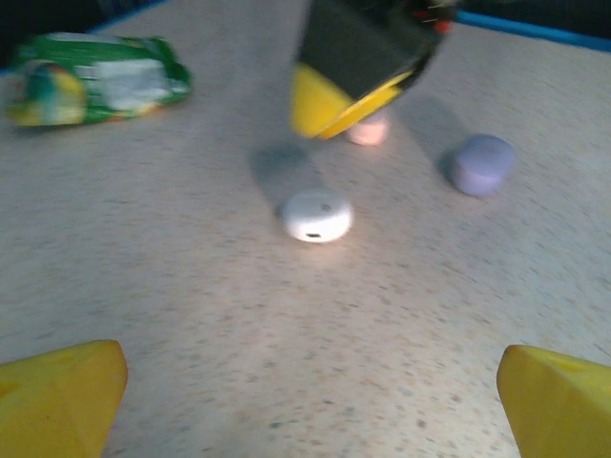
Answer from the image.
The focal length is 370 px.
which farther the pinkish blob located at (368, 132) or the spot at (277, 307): The pinkish blob located at (368, 132).
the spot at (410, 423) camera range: 188 millimeters.
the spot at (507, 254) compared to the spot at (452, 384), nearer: The spot at (452, 384).
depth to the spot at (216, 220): 275 millimeters.
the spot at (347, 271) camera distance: 249 millimeters.
